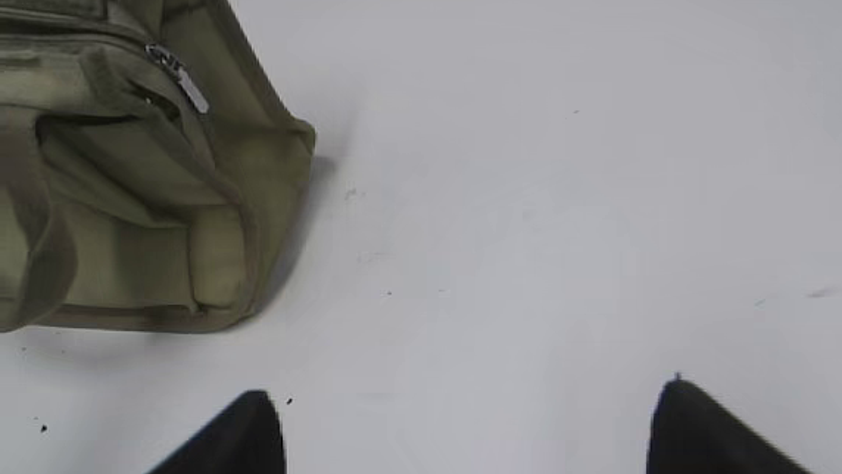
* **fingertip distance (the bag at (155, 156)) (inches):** 10.5
